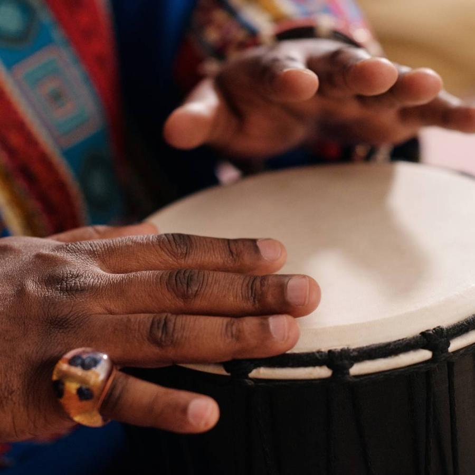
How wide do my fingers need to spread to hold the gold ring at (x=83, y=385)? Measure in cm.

2.8

